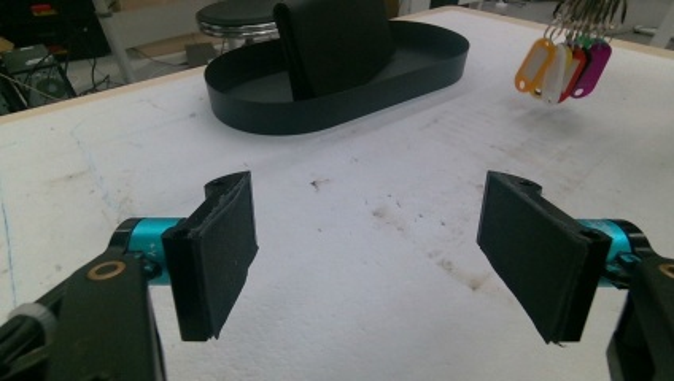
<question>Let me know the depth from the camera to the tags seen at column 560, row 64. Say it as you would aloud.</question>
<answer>Twenty-eight centimetres</answer>
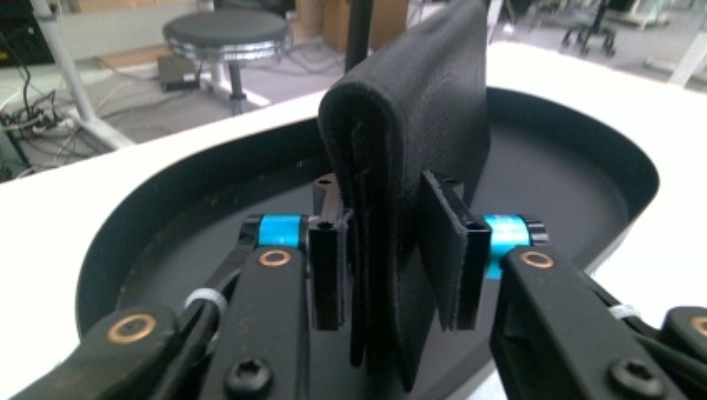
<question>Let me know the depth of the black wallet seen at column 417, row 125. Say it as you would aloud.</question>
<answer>Nine centimetres</answer>
